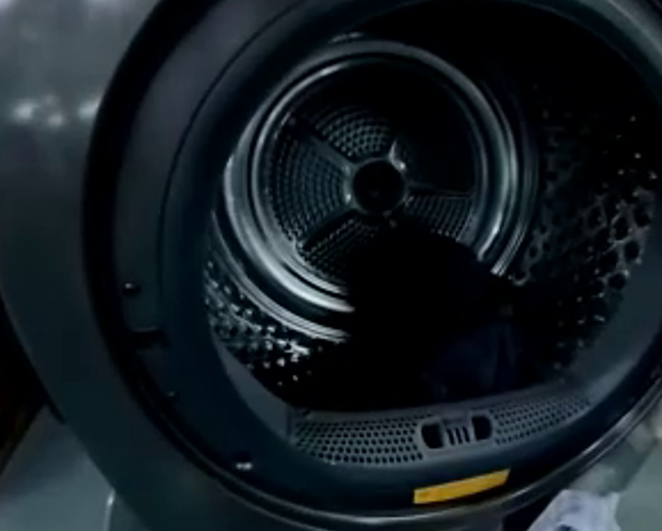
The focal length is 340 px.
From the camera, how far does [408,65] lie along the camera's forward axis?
566 mm

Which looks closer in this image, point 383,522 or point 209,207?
point 209,207

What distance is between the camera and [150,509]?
0.749 ft

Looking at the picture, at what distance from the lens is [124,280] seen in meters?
0.181

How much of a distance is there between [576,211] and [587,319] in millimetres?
179

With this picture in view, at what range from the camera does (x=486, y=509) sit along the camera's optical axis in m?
0.261

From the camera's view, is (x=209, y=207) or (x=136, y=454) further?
(x=136, y=454)

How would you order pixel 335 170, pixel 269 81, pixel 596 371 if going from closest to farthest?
pixel 269 81, pixel 596 371, pixel 335 170

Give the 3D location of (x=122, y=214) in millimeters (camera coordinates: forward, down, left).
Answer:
(170, -29, 100)

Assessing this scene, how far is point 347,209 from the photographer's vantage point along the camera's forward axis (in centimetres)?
64.0

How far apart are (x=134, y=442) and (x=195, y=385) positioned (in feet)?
0.207

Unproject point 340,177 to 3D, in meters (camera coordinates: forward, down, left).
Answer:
(0.624, -0.151, -0.013)

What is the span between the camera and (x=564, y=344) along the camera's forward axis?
1.405 ft

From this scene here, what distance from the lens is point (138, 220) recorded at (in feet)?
0.565

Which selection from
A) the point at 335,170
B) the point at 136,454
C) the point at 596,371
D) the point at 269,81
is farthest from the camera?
the point at 335,170

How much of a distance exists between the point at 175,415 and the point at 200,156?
0.153m

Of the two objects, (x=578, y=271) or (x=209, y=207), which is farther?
(x=578, y=271)

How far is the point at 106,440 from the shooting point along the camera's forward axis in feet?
0.665

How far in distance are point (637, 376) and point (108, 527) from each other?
849 millimetres

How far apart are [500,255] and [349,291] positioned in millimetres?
304

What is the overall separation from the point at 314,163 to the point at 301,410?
0.436 m

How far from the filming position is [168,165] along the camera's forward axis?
0.166m

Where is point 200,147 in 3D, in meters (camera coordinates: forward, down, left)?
(0.165, -0.054, 0.059)
